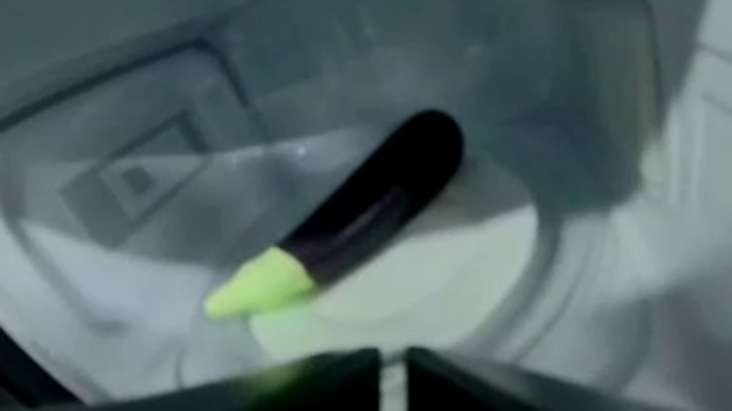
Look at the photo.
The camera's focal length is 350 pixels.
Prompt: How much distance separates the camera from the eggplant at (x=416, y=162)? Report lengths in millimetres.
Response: It's roughly 179 millimetres from the lens.

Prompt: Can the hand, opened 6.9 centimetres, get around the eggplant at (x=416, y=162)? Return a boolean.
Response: True

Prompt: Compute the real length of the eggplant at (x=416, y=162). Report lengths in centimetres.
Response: About 14 centimetres, I think.

